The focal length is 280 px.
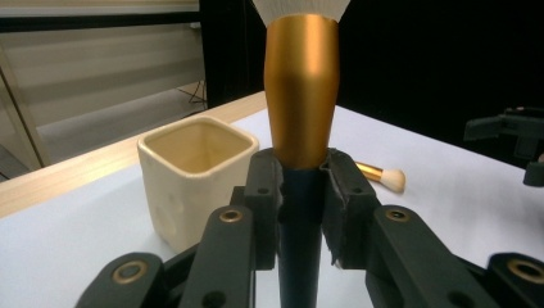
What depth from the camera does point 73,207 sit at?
299 mm

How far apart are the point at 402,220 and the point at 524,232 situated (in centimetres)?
40.4

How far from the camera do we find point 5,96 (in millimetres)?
1053

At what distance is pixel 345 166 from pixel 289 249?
0.03 meters

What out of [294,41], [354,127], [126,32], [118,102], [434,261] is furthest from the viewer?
[118,102]

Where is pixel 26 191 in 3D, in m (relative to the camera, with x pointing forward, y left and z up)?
(0.338, 0.301, -0.046)

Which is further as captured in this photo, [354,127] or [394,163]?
[354,127]

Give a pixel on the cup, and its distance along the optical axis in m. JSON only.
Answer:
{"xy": [191, 176], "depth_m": 0.197}

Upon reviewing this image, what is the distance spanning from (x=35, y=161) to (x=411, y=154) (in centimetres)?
148.5

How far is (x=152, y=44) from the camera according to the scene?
1444mm

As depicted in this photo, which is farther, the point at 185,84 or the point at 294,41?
the point at 185,84

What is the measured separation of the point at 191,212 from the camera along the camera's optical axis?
214mm

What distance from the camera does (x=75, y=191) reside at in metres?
0.32

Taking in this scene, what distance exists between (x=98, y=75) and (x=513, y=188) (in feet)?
5.01

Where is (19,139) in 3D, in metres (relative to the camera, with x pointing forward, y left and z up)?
(1.151, 1.052, 0.063)

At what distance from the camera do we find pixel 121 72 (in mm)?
1374

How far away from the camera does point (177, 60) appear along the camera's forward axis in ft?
5.29

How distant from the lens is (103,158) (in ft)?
1.33
